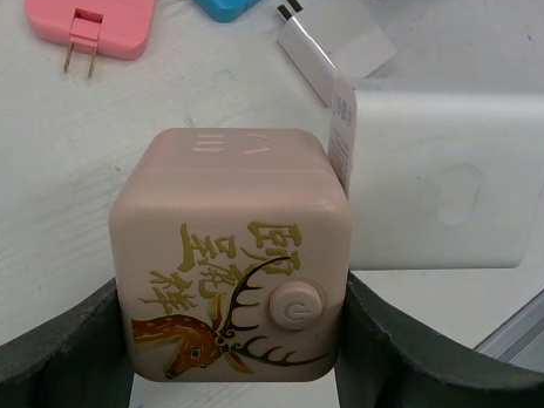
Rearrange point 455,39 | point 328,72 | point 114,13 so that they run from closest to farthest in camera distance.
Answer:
point 114,13, point 328,72, point 455,39

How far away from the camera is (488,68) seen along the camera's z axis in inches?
13.65

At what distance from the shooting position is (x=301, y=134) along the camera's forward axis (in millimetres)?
142

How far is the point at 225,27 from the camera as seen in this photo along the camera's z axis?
283 millimetres

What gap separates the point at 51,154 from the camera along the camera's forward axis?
9.34 inches

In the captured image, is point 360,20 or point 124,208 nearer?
point 124,208

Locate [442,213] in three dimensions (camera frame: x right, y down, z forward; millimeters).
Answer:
(46, 3, 124)

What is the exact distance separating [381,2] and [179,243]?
0.950 ft

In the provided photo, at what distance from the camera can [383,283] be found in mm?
285

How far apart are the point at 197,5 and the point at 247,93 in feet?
0.21

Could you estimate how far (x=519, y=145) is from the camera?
0.12 m

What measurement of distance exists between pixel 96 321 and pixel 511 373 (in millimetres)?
79

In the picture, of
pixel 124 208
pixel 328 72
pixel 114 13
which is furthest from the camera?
pixel 328 72

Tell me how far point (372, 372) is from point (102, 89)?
220mm

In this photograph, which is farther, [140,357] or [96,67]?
[96,67]

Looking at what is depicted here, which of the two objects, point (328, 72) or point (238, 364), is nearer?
point (238, 364)

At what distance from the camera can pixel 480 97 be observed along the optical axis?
0.12 metres

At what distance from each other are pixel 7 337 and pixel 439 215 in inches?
8.04

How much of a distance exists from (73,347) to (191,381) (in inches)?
1.61

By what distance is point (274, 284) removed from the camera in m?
0.11

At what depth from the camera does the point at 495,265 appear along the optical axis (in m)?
0.13

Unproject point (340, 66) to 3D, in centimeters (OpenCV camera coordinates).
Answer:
(4.1, -8.2, 27.2)

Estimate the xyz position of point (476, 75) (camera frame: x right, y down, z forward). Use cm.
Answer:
(15.3, -9.6, 34.1)
